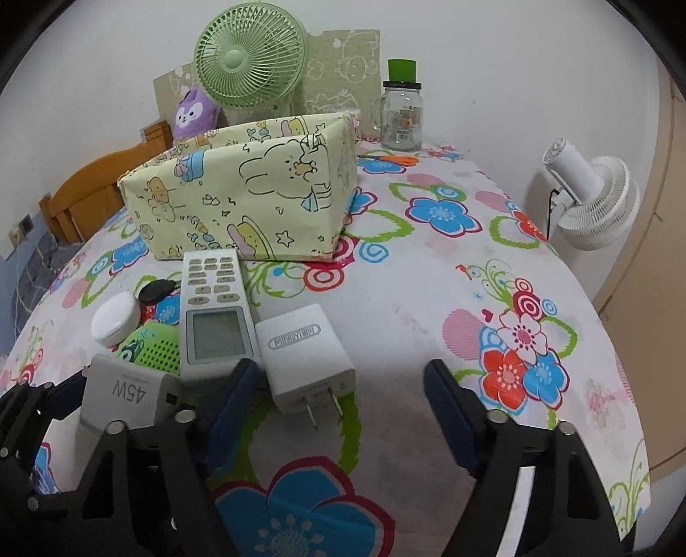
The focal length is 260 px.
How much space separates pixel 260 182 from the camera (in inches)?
6.20

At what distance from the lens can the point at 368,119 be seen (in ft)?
1.72

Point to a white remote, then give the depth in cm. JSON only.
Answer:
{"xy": [215, 313], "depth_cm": 14.2}

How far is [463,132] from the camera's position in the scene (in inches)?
20.46

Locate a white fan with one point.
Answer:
(592, 202)

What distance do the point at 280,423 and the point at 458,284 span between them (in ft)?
0.50

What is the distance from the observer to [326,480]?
0.322ft

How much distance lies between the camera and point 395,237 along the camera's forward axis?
22.8cm

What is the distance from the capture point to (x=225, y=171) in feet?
0.50

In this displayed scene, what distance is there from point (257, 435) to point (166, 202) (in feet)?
0.61

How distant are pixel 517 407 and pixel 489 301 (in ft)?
0.27

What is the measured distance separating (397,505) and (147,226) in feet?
0.92

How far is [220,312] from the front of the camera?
0.14m

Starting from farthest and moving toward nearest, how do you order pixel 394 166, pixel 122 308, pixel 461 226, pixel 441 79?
1. pixel 441 79
2. pixel 394 166
3. pixel 461 226
4. pixel 122 308

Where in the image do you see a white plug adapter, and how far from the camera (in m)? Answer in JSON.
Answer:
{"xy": [307, 356], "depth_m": 0.120}

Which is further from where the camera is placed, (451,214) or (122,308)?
(451,214)

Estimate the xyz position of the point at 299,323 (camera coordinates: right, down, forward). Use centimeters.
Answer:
(-2.1, 1.5, 13.4)

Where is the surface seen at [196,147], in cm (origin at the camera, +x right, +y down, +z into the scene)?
(-18.1, -18.3, 25.7)

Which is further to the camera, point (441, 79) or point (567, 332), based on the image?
point (441, 79)

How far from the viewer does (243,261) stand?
0.704ft
